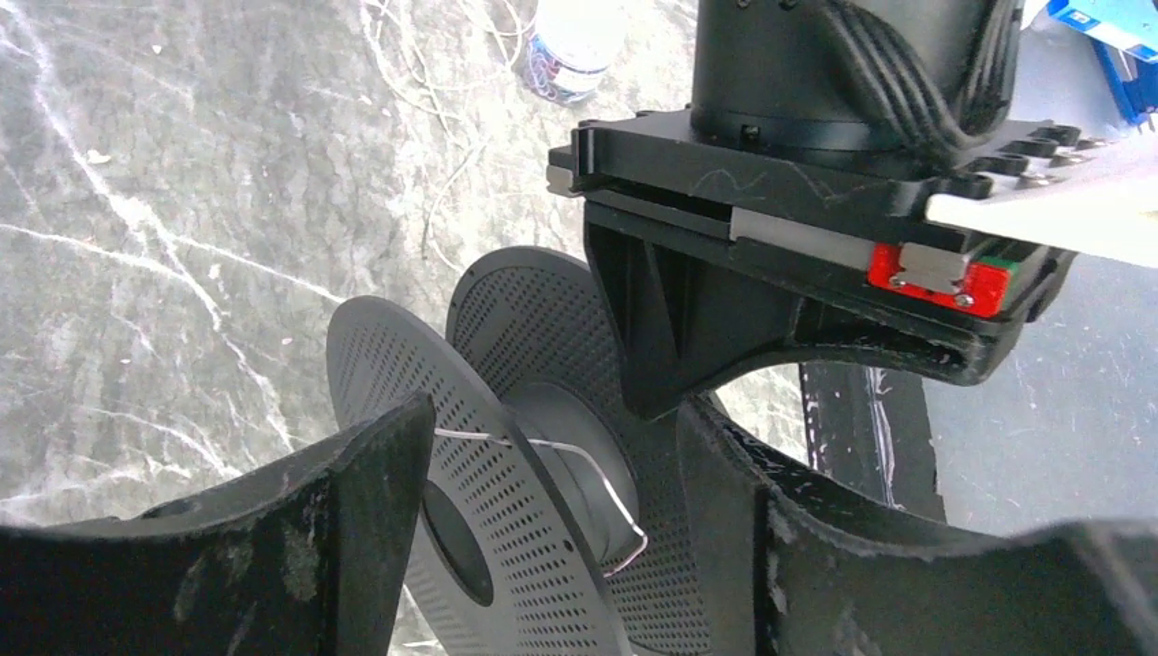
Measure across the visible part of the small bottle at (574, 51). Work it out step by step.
Real size ≈ 6.1 cm
Edge pixels: (527, 51), (617, 51)
Apparent size = 617 - 527 = 90 px
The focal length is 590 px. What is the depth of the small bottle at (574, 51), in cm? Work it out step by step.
Depth = focal length * real size / apparent size = 590 * 6.1 / 90 = 40.0 cm
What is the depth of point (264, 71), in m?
0.362
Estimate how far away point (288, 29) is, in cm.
37.3
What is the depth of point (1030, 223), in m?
0.080
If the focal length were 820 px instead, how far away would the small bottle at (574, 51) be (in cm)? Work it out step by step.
Depth = focal length * real size / apparent size = 820 * 6.1 / 90 = 55.6 cm
